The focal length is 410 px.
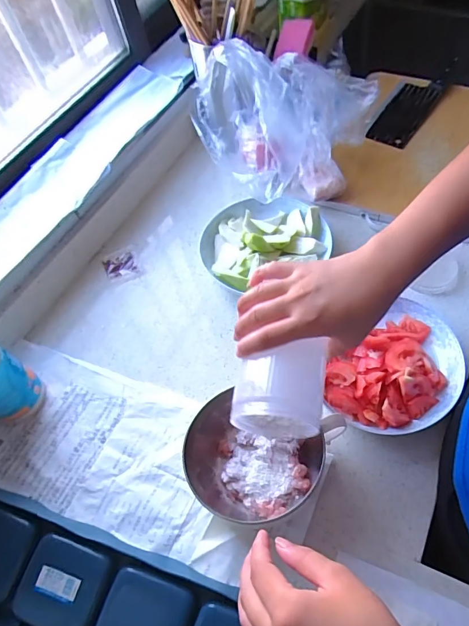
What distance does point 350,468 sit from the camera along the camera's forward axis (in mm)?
455

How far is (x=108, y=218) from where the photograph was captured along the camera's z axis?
73.4 centimetres

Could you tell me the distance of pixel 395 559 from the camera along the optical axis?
39.0 centimetres

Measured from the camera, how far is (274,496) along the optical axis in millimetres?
402

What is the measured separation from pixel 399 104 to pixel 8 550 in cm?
92.5

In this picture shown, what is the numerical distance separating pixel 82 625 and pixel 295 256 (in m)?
0.514

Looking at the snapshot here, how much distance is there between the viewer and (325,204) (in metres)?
0.688

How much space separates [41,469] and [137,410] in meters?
0.128

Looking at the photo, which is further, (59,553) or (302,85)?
(302,85)

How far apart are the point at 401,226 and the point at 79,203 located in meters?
0.495

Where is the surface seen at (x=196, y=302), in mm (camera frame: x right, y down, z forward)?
(-50, -10, 630)

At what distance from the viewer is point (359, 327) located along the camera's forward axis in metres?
0.343

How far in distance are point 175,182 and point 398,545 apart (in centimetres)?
70.5

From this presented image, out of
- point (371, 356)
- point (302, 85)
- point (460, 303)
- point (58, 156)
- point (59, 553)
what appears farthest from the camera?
point (58, 156)

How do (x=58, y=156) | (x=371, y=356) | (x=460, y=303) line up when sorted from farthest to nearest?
(x=58, y=156) > (x=460, y=303) > (x=371, y=356)

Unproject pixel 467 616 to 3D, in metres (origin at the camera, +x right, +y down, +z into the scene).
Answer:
(0.233, 0.305, 0.347)

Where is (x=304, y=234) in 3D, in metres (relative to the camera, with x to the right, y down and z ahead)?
(0.111, -0.114, 0.636)

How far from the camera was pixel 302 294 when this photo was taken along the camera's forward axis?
1.137 ft

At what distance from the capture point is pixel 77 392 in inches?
22.36

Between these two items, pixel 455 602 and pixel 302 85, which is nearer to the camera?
pixel 455 602

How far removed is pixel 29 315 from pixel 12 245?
0.325 feet

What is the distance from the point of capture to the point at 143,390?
0.554 metres

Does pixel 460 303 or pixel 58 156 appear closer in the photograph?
pixel 460 303
